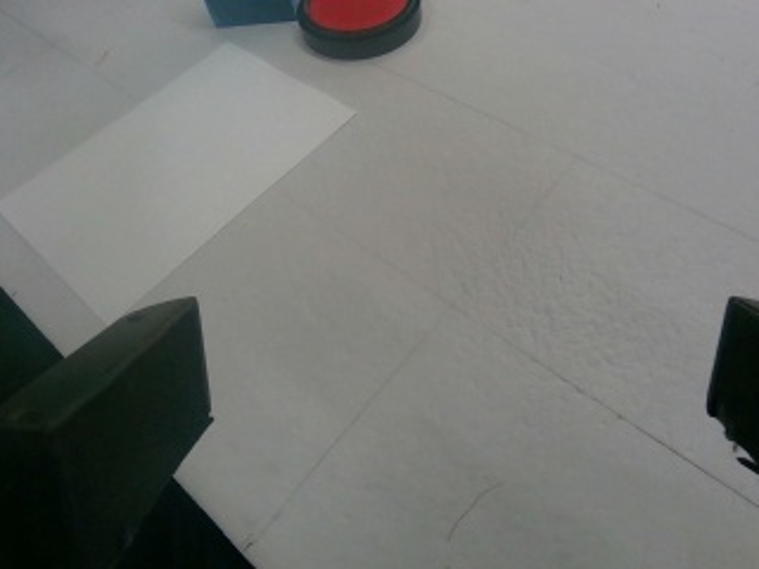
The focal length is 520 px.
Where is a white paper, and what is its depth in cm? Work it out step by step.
Pixel: (119, 212)
Edges: (53, 265), (278, 71)
Size in the image = sqrt((278 - 53)^2 + (265 - 71)^2) = 297 px
True size ≈ 14.5 cm
Distance from the camera = focal length * true size / size in the image = 520 * 14.5 / 297 = 25.4 cm
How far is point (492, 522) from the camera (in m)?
0.157
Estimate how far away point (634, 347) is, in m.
0.181
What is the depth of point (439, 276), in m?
0.203
